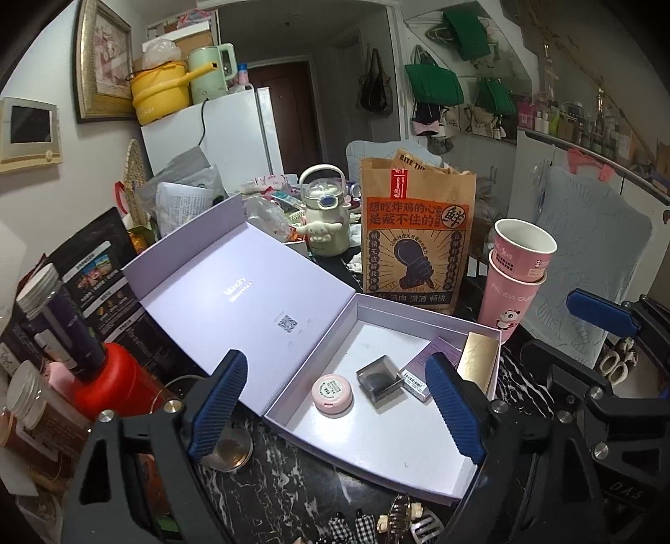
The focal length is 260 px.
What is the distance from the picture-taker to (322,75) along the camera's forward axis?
8.591 feet

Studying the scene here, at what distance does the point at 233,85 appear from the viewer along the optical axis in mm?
764

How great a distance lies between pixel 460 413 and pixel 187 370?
1.301 feet

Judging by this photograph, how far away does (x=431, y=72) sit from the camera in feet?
4.14

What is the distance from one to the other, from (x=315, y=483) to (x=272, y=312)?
218mm

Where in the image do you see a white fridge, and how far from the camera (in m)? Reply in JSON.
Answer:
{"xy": [217, 130], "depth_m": 0.749}

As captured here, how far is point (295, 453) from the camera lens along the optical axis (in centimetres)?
25.3

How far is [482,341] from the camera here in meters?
0.28

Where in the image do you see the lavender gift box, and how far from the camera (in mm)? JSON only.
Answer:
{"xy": [376, 444], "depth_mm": 252}

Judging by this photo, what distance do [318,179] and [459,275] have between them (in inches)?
13.26

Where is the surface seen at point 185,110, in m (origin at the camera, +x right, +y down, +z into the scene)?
(-0.536, -0.622, 0.653)

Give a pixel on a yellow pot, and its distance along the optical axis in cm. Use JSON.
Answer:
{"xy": [159, 94], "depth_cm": 54.9}

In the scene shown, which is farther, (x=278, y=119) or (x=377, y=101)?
(x=278, y=119)

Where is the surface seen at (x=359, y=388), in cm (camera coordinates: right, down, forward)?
(3.3, 13.7, 31.4)

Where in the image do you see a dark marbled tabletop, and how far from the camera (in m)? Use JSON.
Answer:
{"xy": [293, 481], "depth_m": 0.224}

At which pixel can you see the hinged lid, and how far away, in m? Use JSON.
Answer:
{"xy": [247, 301], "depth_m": 0.320}

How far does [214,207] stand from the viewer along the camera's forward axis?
34.1cm

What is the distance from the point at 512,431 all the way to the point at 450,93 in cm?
207.6

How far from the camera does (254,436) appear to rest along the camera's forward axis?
273 millimetres

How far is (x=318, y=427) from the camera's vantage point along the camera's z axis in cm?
27.7

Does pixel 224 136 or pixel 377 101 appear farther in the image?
pixel 377 101

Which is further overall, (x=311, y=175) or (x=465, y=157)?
(x=465, y=157)
